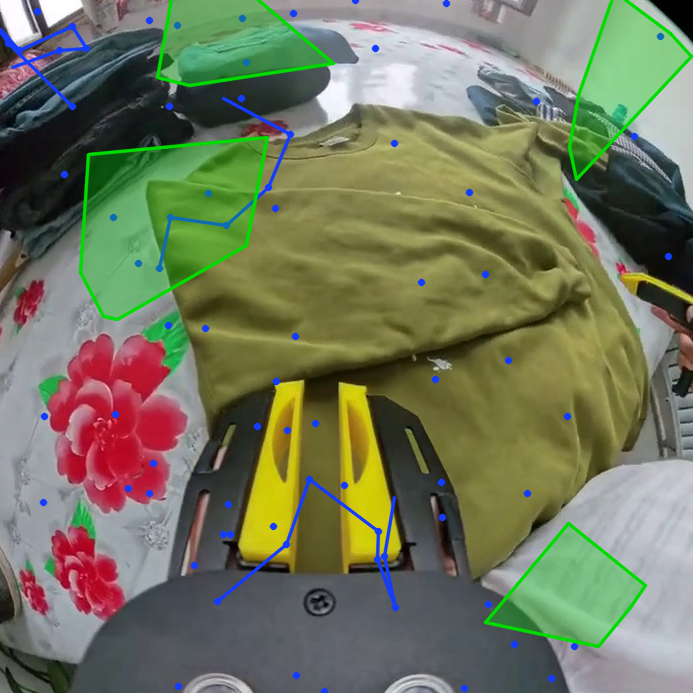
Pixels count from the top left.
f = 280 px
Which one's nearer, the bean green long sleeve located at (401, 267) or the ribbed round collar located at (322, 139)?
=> The bean green long sleeve
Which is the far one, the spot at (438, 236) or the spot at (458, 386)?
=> The spot at (438, 236)
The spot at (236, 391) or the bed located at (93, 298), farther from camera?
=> The bed located at (93, 298)
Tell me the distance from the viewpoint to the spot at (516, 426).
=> Around 30.3 cm
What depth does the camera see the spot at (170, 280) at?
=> Around 31.2 cm
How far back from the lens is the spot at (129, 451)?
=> Around 27.6 cm
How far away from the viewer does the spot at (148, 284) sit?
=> Around 34.9 cm
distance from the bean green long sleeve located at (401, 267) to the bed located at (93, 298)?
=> Around 48.1 cm
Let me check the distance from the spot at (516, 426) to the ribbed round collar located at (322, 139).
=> Around 59.0 cm
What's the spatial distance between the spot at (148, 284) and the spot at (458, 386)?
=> Around 45.6 cm
